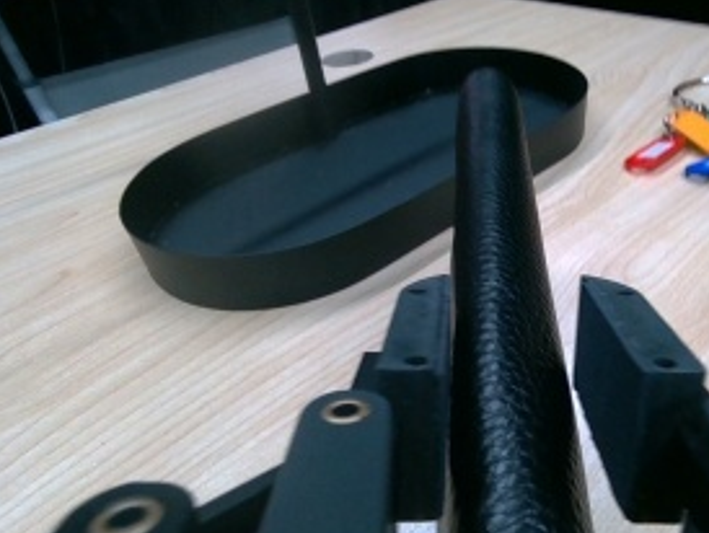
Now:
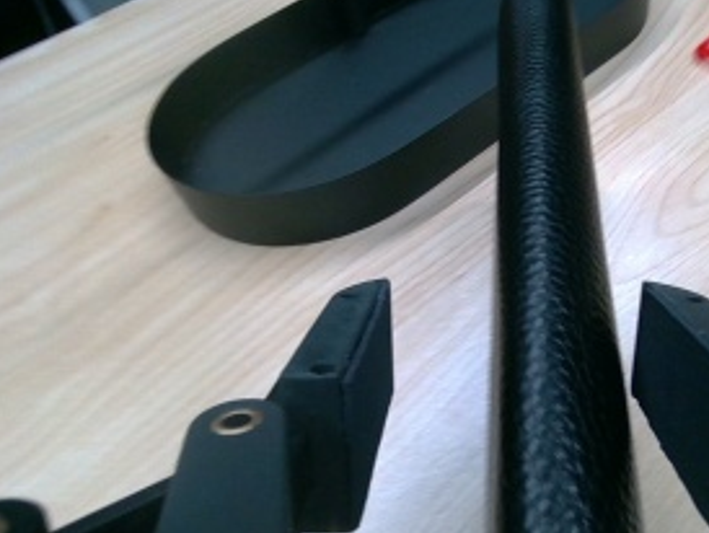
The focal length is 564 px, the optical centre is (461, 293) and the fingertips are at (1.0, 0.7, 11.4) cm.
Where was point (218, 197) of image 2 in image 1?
[188, 259]
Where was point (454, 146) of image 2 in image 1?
[413, 225]
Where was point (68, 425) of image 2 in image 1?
out of view
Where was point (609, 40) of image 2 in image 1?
[552, 148]
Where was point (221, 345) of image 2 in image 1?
[172, 399]
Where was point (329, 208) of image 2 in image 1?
[294, 273]
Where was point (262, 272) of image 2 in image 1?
[221, 334]
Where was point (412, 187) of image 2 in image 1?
[372, 261]
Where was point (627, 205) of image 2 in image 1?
[569, 280]
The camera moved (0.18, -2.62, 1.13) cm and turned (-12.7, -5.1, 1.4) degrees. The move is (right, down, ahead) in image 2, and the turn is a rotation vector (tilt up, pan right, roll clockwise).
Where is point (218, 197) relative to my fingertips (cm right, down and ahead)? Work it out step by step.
In image 1: (188, 259)
Lens distortion: small
With the camera's turn undone = (188, 259) rotated by (12.7, 5.1, -1.4) degrees = (237, 140)
Shift in y = 140 - 197 = -57 px
Pixels from centre = 140 - 293 = -153 px
Depth = (focal length × move down - pixels from centre × move ahead) / shift = (564 × (-2.62) - (-153) × 1.13) / (-57) = (-1477.68 - (-172.89)) / (-57) = -1304.79 / (-57) = 22.9 cm
Right of the camera = (x - centre x) × depth / focal length = (218 - 461) × 22.9 / 564 = -9.9 cm
Down from the camera = (y - centre y) × depth / focal length = (197 - 293) × 22.9 / 564 = -3.9 cm
Offset = (right, down, depth) - fingertips = (-9.9, -3.9, 22.9) - (1.0, 0.7, 11.4) = (-10.9, -4.6, 11.5) cm
If I closed now, would that point be between the fingertips? no
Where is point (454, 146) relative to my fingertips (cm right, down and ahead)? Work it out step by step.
In image 1: (413, 225)
Lens distortion: small
With the camera's turn undone = (413, 225) rotated by (12.7, 5.1, -1.4) degrees = (459, 94)
Shift in y = 94 - 146 = -52 px
Pixels from centre = 94 - 293 = -199 px
Depth = (focal length × move down - pixels from centre × move ahead) / shift = (564 × (-2.62) - (-199) × 1.13) / (-52) = (-1477.68 - (-224.87)) / (-52) = -1252.81 / (-52) = 24.1 cm
Right of the camera = (x - centre x) × depth / focal length = (454 - 461) × 24.1 / 564 = -0.3 cm
Down from the camera = (y - centre y) × depth / focal length = (146 - 293) × 24.1 / 564 = -6.3 cm
Offset = (right, down, depth) - fingertips = (-0.3, -6.3, 24.1) - (1.0, 0.7, 11.4) = (-1.3, -7.0, 12.7) cm
If I closed now, would that point be between the fingertips? no
